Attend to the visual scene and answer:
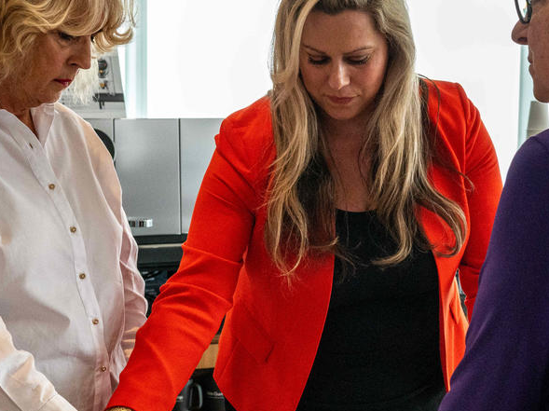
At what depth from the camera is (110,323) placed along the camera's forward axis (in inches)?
63.9

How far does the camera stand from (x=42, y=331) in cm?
148

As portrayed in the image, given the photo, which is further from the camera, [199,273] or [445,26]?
[445,26]

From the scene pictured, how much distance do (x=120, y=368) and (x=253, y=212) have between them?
0.38 metres

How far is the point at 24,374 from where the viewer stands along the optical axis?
1358mm

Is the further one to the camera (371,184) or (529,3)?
(371,184)

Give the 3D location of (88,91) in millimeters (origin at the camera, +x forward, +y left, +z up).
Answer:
(1835, 356, 217)

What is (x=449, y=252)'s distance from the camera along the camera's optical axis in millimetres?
1744

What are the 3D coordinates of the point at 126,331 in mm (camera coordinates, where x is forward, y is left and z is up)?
(1728, 271, -230)

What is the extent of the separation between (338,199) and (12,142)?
0.61 metres

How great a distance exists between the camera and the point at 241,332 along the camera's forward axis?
1.79 m

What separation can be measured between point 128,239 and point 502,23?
5157 millimetres

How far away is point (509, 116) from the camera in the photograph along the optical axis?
21.5 feet

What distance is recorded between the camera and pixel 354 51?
1.74m

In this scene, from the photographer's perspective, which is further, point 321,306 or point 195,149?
point 195,149

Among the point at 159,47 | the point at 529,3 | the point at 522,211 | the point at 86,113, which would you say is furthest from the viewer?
the point at 159,47

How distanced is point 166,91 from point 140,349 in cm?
459

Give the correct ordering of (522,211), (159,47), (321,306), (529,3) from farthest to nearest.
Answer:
(159,47) → (321,306) → (529,3) → (522,211)

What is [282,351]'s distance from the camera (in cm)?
172

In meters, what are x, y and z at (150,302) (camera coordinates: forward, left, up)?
(3.68, 0.48, -0.38)

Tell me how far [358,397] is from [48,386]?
24.8 inches

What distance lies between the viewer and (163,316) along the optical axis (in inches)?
66.0

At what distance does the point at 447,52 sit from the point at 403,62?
15.7 feet
